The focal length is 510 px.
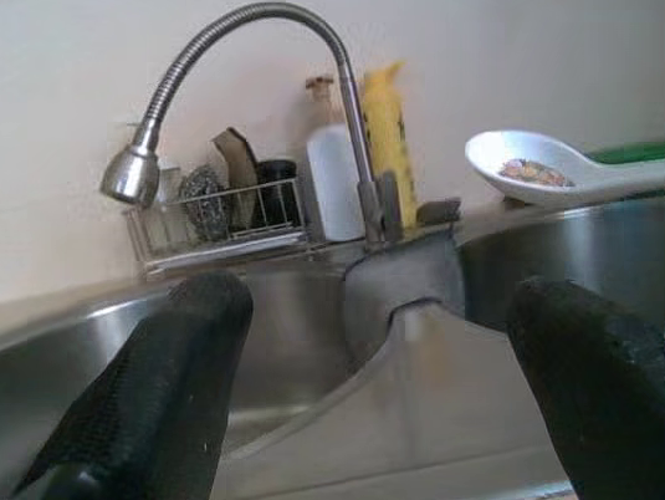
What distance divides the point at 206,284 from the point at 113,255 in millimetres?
604

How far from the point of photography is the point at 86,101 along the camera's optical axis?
0.61m

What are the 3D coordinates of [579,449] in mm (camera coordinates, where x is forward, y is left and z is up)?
(78, -39, -31)

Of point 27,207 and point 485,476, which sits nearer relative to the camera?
point 485,476

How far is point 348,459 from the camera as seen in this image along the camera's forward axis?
19.0cm

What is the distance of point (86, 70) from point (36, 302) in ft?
0.93

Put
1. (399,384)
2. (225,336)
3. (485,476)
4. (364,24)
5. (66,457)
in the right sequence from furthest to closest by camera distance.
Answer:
(364,24) > (399,384) > (485,476) > (225,336) > (66,457)

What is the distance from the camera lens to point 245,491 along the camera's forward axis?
0.601 feet

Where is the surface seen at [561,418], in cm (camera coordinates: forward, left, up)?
(8.3, -3.8, -2.8)

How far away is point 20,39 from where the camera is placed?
598 millimetres

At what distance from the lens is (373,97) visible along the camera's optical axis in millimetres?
577

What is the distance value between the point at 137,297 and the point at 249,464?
0.38 meters

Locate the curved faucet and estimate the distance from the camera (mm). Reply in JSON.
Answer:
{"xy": [183, 64], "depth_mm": 417}

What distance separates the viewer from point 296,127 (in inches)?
24.18

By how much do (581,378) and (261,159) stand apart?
573 mm

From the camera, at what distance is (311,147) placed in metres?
0.57

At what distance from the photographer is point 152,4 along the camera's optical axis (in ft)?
1.94
